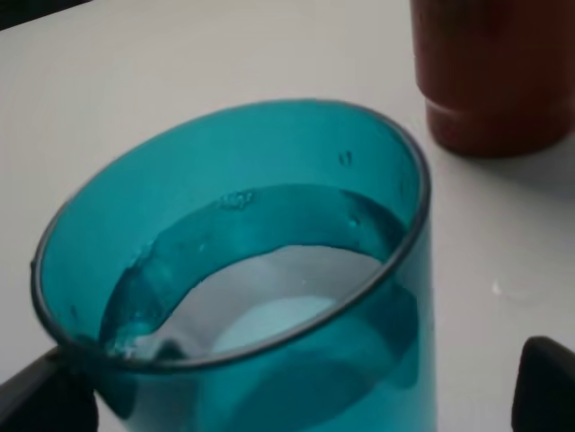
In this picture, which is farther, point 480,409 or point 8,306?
point 8,306

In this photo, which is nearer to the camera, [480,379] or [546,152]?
[480,379]

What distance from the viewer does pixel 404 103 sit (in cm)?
26.5

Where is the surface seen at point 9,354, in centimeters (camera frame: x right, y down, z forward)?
(-10.5, 5.2, 20.8)

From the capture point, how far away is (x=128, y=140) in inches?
12.09

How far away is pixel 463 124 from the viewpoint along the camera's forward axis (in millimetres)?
220

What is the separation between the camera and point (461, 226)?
0.655 ft

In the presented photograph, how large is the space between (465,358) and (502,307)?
22 millimetres

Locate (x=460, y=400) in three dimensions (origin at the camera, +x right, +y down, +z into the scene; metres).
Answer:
(0.048, 0.051, 0.154)

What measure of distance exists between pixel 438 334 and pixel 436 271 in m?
0.025

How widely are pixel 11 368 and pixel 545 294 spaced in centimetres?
18.8

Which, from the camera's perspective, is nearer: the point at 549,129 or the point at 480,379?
the point at 480,379

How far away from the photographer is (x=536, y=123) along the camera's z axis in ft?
0.695

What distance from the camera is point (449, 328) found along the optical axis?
0.171 meters

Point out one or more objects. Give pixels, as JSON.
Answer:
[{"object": "cup", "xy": [243, 271]}]

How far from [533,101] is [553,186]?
0.033 metres

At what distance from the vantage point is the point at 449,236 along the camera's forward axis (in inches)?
7.78

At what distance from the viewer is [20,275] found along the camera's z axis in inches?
9.42
